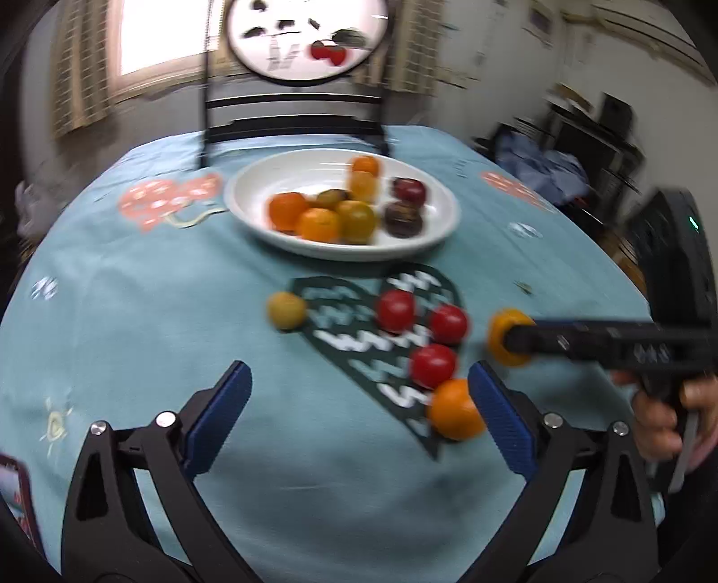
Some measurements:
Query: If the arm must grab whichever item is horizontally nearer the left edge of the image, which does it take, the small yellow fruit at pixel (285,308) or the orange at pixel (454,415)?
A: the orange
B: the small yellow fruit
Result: B: the small yellow fruit
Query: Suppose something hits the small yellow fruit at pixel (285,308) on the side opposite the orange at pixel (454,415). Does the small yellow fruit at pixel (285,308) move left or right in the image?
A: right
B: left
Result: A: right
